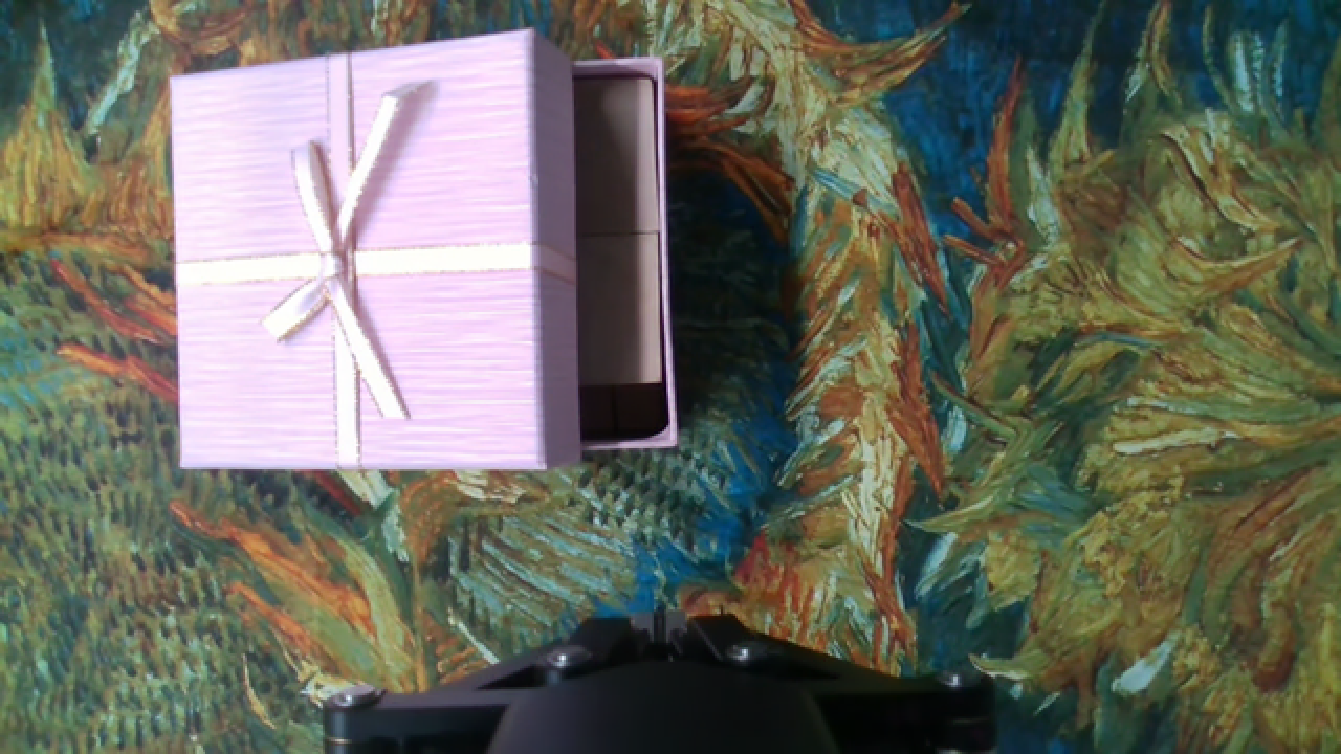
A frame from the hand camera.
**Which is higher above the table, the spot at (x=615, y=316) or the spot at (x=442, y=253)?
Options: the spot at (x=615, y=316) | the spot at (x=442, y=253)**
the spot at (x=442, y=253)

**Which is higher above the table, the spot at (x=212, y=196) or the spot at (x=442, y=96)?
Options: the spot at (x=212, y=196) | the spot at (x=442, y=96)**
the spot at (x=442, y=96)

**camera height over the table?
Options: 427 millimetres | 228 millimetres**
427 millimetres

